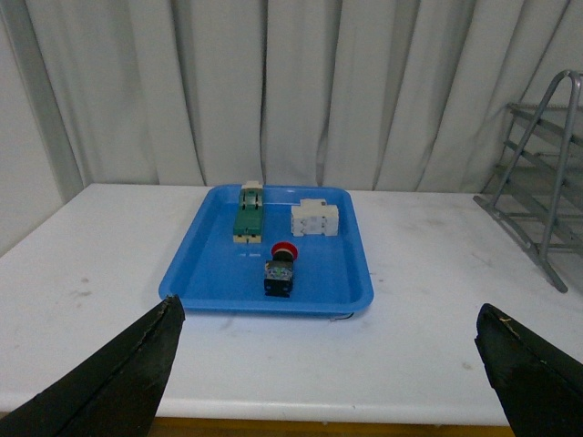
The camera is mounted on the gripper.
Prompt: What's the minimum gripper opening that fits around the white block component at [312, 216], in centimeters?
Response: 7.5 cm

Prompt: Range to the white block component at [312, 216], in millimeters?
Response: 586 mm

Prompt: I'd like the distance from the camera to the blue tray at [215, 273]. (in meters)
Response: 0.512 m

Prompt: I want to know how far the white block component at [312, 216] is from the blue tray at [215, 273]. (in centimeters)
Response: 17.9 cm

